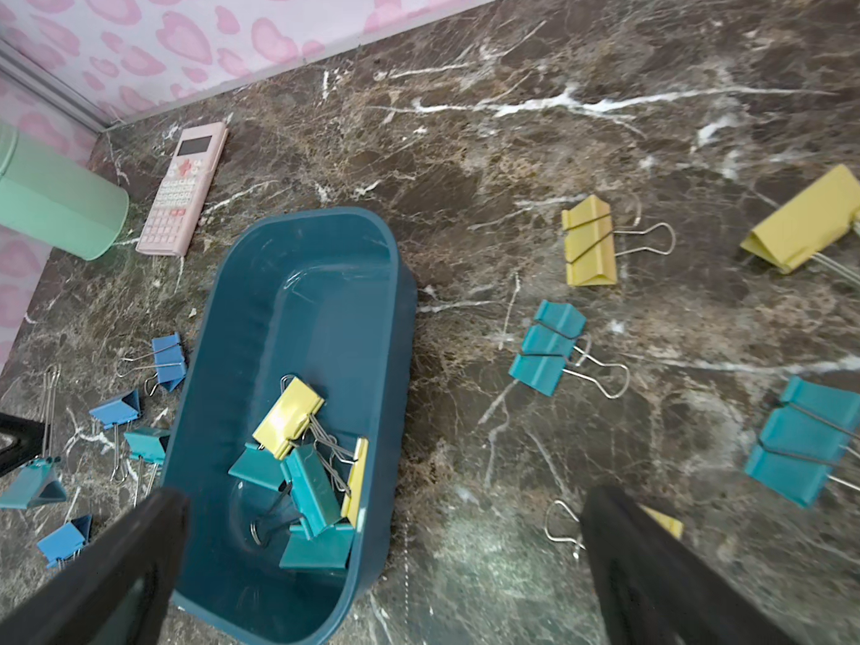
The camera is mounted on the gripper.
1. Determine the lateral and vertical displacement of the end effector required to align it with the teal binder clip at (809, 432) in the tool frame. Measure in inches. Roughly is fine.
right by 8 in; down by 2 in
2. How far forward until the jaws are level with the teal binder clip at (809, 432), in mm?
78 mm
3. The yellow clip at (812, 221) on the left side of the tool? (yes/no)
no
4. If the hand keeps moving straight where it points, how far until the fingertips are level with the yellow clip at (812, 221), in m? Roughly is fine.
0.14 m
